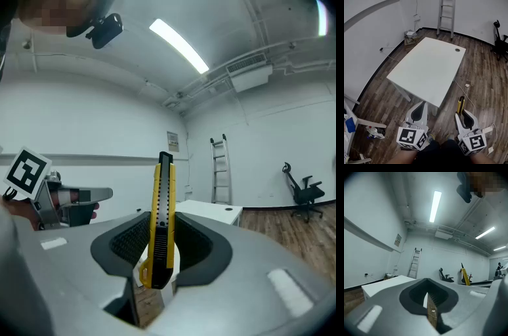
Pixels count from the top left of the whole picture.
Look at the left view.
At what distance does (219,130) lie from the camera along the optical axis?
2.479 meters

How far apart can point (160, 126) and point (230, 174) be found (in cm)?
224.3

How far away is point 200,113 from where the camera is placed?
2.906 m

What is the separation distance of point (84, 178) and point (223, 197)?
3089mm

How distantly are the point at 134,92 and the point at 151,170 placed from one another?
6.738 ft

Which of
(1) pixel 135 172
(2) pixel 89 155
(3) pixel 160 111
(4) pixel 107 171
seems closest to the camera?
(2) pixel 89 155

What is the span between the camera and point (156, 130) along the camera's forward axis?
245.7cm

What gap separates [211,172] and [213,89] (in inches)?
94.39

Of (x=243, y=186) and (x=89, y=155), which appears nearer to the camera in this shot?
(x=89, y=155)

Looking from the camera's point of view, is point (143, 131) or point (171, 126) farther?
point (171, 126)

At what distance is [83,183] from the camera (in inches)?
53.40

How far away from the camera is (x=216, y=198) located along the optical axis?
2.507 m

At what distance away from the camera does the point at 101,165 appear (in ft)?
5.239

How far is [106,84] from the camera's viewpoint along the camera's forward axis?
5.253 ft

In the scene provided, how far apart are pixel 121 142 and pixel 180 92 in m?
1.903

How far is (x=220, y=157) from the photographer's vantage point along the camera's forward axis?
2422 mm

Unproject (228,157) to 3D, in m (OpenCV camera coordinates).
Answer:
(1.568, -0.275, 2.331)

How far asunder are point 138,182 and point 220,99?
10.587 feet

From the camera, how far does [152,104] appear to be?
245.9 centimetres

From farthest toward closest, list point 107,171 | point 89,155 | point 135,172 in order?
point 135,172 → point 107,171 → point 89,155

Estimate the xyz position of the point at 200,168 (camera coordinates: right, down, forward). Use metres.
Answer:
(0.984, 0.031, 2.928)

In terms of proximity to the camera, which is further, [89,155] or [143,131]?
[143,131]

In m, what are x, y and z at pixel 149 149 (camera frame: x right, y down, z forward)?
(-0.430, -0.431, 2.228)
